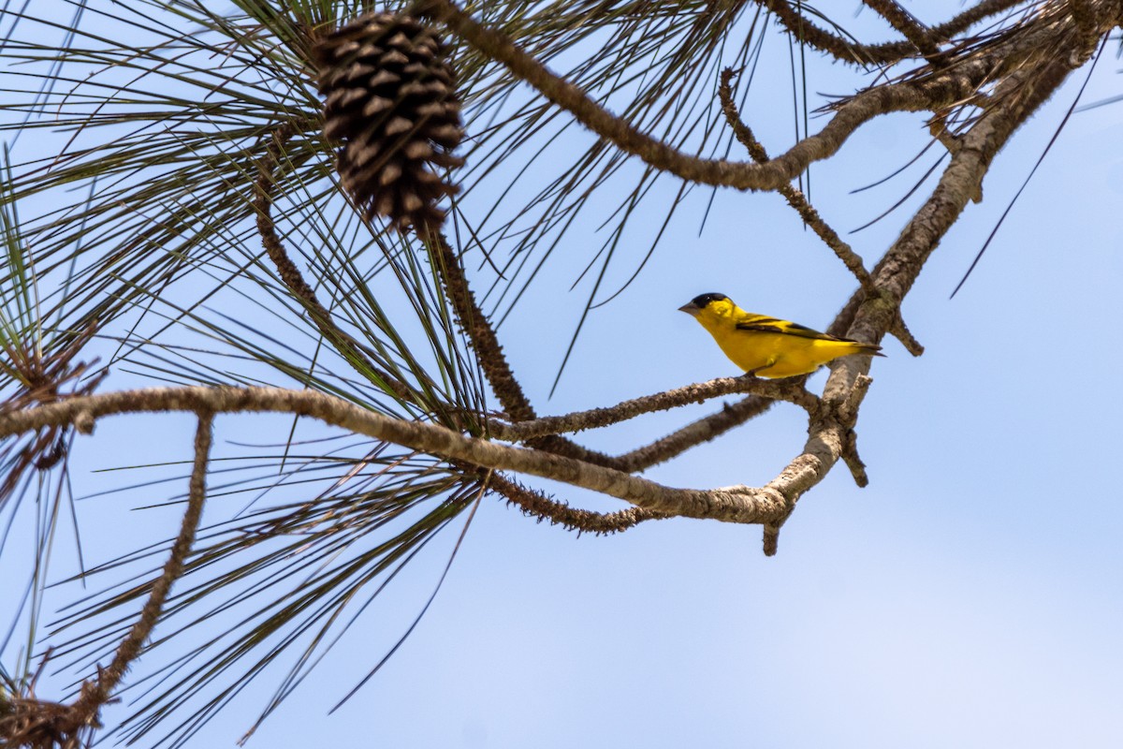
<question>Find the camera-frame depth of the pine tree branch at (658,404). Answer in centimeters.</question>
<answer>Roughly 106.3 cm from the viewpoint.</answer>
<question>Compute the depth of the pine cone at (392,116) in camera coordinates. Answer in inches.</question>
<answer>About 35.0 in from the camera.</answer>
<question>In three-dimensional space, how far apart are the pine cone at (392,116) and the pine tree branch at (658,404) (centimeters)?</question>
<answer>About 28.0 cm, straight-line.</answer>
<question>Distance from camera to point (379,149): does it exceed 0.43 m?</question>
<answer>yes</answer>
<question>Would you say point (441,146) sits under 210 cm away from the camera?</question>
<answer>yes</answer>
